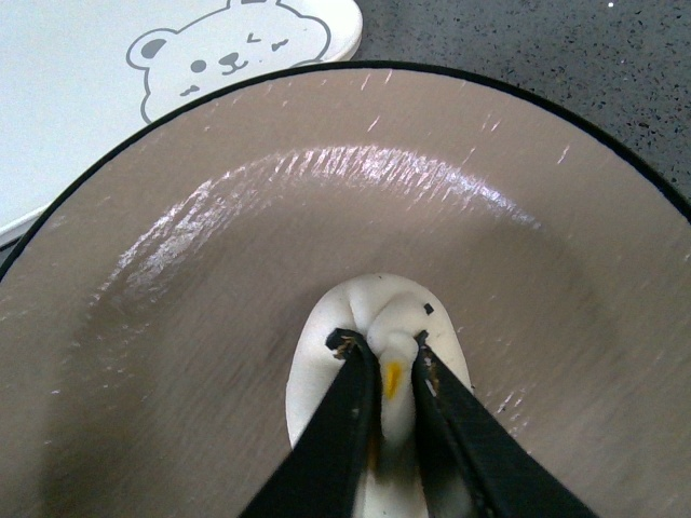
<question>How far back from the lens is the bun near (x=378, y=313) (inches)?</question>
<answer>Maybe 3.8 inches.</answer>
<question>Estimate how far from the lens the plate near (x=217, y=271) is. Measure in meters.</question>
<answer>It's about 0.152 meters away.</answer>
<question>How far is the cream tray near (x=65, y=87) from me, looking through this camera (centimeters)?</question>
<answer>Its depth is about 25.8 centimeters.</answer>
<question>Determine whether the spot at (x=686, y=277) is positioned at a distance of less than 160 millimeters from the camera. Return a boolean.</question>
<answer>True</answer>
